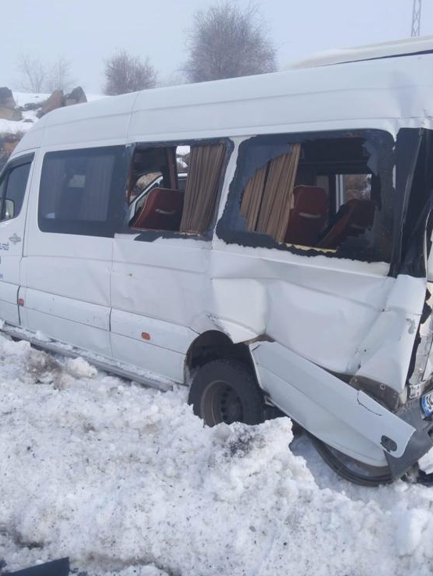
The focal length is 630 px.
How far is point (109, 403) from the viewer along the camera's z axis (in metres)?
5.08

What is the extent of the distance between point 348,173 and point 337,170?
0.36ft

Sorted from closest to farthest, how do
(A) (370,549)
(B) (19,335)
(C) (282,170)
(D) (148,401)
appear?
(A) (370,549) → (C) (282,170) → (D) (148,401) → (B) (19,335)

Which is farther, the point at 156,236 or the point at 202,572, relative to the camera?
the point at 156,236

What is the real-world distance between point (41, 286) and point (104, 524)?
3.37m

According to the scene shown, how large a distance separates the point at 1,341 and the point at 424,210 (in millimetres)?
4936

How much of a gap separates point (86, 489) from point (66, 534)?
1.07 feet

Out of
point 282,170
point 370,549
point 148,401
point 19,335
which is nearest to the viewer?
point 370,549

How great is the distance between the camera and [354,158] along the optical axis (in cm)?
518

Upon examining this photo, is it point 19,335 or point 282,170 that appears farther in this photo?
point 19,335

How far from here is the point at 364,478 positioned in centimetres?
399

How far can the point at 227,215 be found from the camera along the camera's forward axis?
457cm

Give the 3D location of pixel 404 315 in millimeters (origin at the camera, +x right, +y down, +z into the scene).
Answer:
(1030, 151, 3480)

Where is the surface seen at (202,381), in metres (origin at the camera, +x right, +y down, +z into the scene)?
(-0.11, 0.72, 4.89)

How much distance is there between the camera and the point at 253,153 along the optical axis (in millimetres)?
4410

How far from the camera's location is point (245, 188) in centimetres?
448

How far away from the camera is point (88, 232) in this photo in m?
5.81

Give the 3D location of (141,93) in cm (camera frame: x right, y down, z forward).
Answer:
(-66, -170, 546)

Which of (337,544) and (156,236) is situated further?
(156,236)

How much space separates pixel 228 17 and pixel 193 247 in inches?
1217

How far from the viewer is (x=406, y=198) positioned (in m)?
3.54

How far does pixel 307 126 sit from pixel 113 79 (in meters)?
34.6

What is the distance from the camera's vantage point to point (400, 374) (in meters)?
3.53
